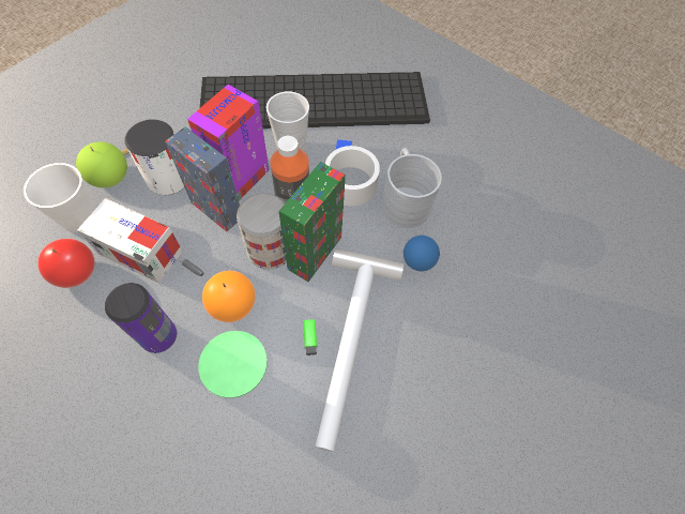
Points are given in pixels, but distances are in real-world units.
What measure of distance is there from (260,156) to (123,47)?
45.2cm

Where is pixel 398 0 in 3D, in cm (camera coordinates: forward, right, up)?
(242.5, 28.6, 130.7)

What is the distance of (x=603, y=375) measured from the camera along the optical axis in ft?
2.28

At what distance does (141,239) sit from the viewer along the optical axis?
27.09 inches

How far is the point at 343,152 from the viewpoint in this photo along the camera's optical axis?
2.683 ft

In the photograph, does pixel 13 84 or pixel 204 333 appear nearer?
pixel 204 333

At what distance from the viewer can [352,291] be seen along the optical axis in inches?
29.26

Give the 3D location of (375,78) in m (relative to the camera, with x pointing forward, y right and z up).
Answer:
(0.942, 0.065, 0.353)

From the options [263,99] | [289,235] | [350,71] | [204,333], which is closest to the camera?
[289,235]

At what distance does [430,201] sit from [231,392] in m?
0.41

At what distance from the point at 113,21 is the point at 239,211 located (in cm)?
65.5

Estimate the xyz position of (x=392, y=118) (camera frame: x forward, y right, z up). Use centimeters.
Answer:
(89.8, 9.4, 26.2)

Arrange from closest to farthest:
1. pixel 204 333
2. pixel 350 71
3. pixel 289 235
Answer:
pixel 289 235
pixel 204 333
pixel 350 71

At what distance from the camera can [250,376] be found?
672 millimetres

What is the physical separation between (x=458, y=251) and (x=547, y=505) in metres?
0.38

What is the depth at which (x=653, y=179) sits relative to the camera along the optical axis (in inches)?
34.22

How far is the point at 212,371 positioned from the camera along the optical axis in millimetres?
674

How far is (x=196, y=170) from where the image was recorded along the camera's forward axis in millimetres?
668

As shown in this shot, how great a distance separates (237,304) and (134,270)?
0.648 ft

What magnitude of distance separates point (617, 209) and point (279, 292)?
1.979ft

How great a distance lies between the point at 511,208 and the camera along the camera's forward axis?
0.83 m

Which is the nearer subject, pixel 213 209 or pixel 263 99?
pixel 213 209
